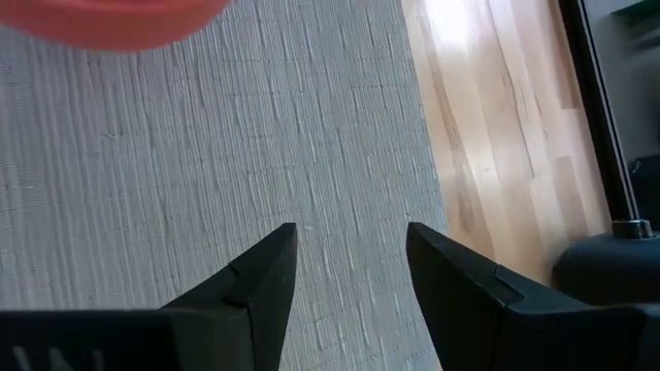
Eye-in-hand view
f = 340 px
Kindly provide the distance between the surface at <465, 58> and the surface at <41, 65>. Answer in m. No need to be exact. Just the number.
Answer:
0.34
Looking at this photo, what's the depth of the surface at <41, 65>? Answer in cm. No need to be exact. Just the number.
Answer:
19
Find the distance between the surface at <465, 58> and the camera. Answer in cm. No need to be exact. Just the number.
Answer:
33
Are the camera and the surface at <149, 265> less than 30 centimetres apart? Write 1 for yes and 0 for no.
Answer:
1
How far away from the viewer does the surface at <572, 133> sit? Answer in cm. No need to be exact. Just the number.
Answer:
40
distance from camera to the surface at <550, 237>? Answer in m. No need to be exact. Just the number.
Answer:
0.36
